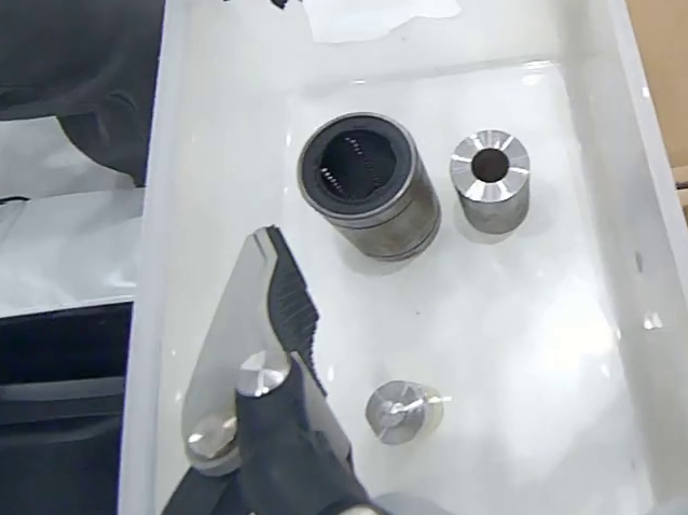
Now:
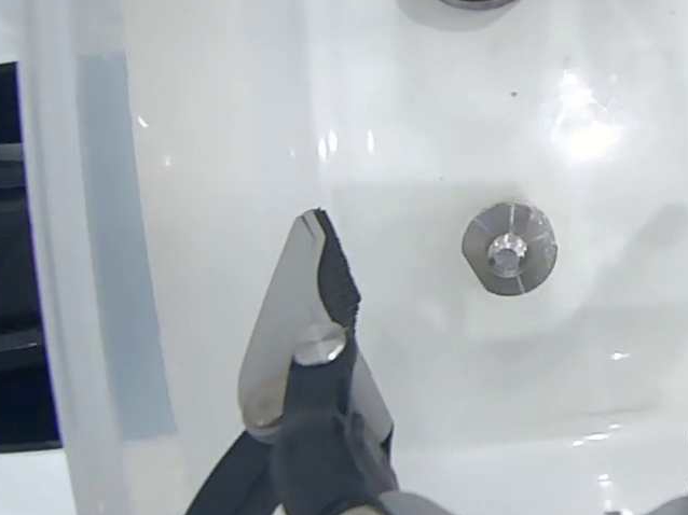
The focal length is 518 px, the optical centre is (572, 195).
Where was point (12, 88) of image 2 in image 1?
[36, 336]
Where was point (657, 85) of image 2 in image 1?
[511, 297]
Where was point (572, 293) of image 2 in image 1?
[457, 451]
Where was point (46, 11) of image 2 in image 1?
[153, 287]
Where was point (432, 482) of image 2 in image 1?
out of view
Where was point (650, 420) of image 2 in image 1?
out of view
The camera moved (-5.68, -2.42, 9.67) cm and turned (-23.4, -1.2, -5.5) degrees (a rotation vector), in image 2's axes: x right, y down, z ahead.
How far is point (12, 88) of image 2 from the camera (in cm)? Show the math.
Match in image 1: (36, 336)
Lens distortion: too large to triangulate
Depth ≈ 39.5 cm
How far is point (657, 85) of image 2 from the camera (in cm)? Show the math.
Match in image 1: (511, 297)
Lens distortion: small
Without the rotation = (511, 297) rotated by (23.4, 1.2, 5.5) degrees = (523, 77)
Parallax in x = 523 − 657 = -134 px
Pixels from centre = 523 − 572 = -49 px
Depth = (focal length × move right − pixels from centre × move ahead) / parallax = (518 × (-5.68) − (-49) × 9.67) / (-134) = (-2942.24 − (-473.83)) / (-134) = -2468.41 / (-134) = 18.4 cm
